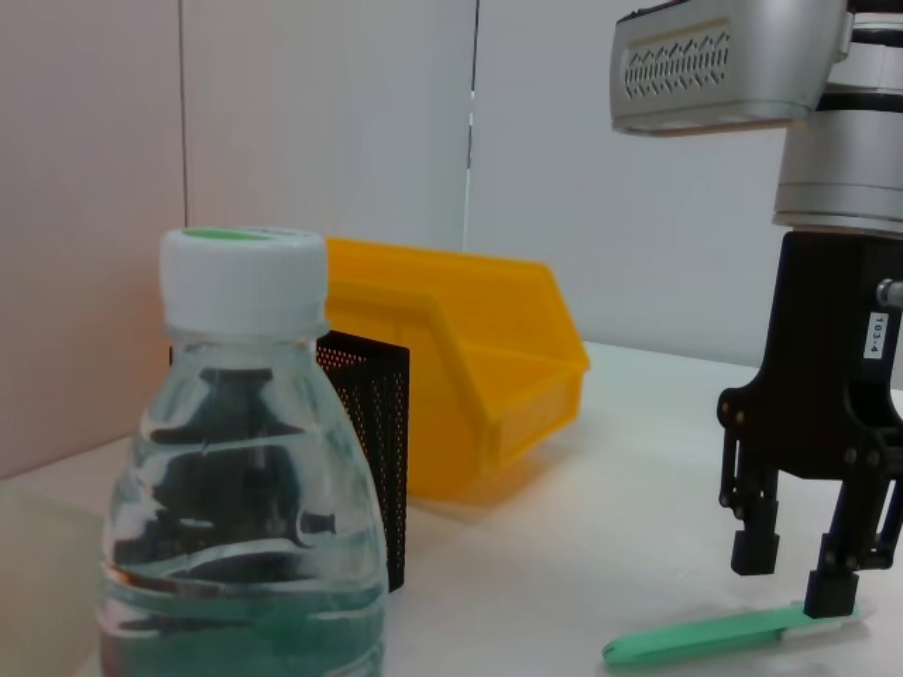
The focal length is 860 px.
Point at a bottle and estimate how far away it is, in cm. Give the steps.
Location: (246, 539)
Opposite edges: (131, 453), (361, 453)
Size in pixels = 361 - 131 = 230 px
Real size ≈ 4.5 cm
Depth = focal length * real size / size in pixels = 860 * 4.5 / 230 = 16.8 cm
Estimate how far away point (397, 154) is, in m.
0.772
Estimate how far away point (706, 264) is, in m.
0.814
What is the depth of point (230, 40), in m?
0.575
